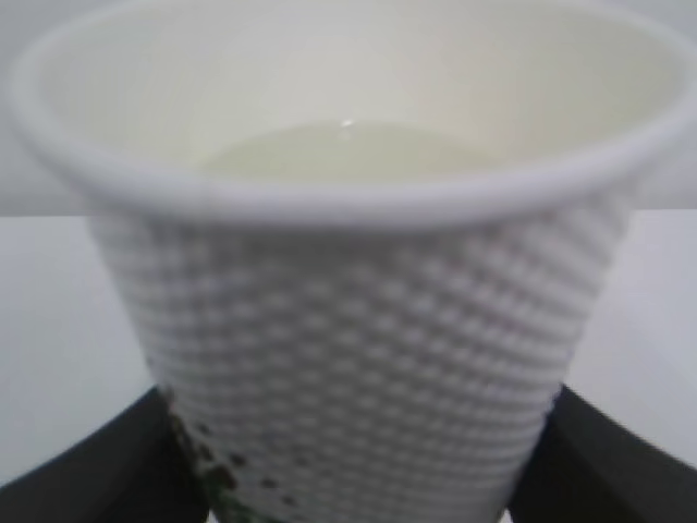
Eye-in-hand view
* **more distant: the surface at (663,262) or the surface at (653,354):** the surface at (663,262)
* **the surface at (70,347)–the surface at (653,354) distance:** 7.7 in
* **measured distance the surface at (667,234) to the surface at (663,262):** 1.0 in
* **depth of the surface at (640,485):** 2.6 in
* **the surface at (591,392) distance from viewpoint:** 6.6 in
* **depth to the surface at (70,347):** 7.0 in
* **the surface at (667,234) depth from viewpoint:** 9.7 in
